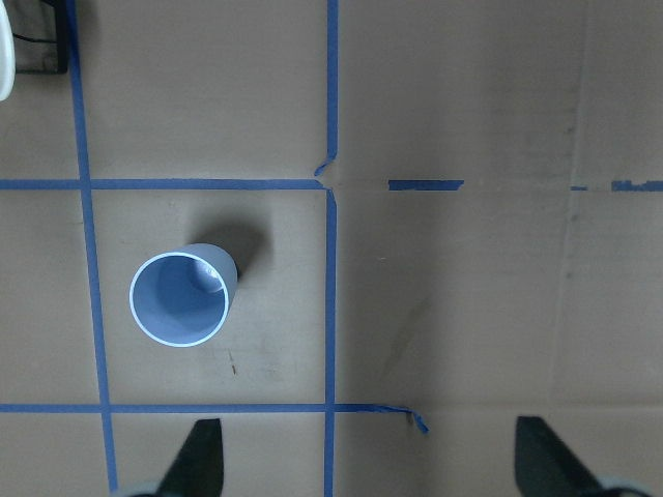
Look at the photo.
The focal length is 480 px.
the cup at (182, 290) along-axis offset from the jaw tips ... 30.5 cm
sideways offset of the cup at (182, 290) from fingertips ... left: 15.9 cm
